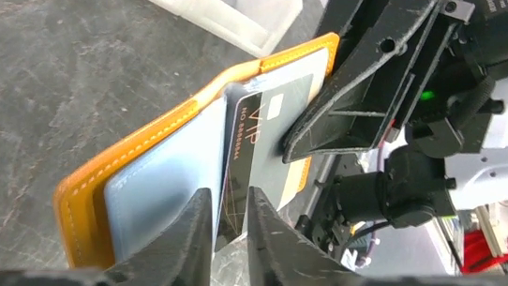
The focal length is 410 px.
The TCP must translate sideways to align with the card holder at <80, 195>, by 36 mm left.
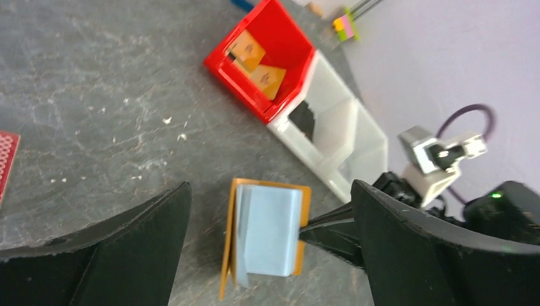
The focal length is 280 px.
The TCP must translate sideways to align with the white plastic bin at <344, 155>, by 114 mm right.
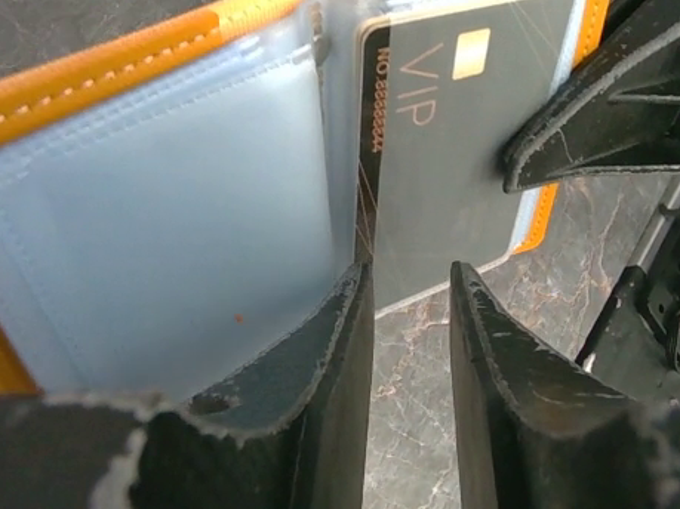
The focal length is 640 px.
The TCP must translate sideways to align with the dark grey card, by 11 mm right.
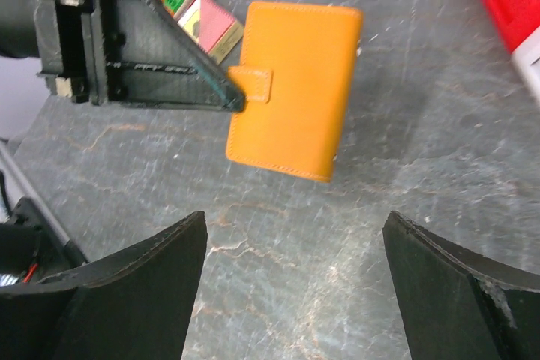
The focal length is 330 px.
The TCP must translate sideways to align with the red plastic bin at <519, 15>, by 137 mm right.
